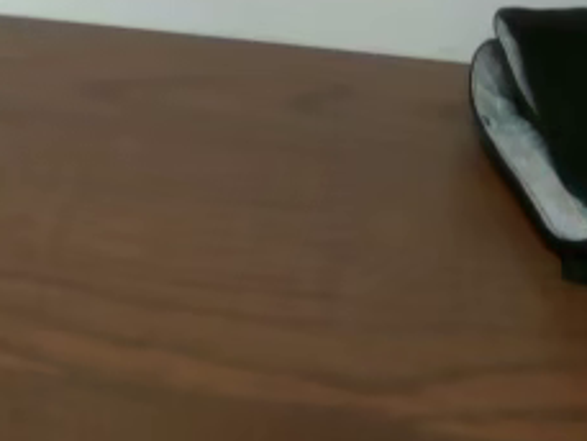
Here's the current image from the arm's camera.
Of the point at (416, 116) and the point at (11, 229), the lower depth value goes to the point at (11, 229).
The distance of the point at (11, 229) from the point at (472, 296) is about 22.1 centimeters.
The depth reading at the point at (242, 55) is 58.8 centimeters.
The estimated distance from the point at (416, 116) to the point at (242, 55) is 13.4 centimeters.
